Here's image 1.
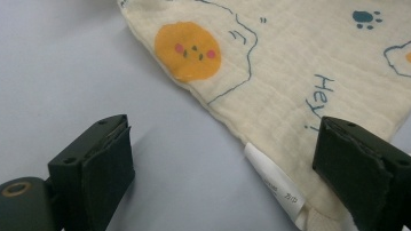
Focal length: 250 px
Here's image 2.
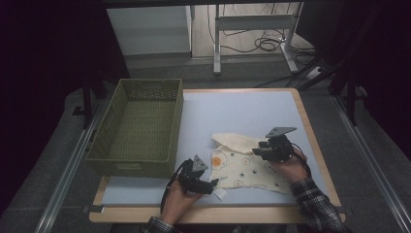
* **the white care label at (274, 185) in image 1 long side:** 3.7 cm
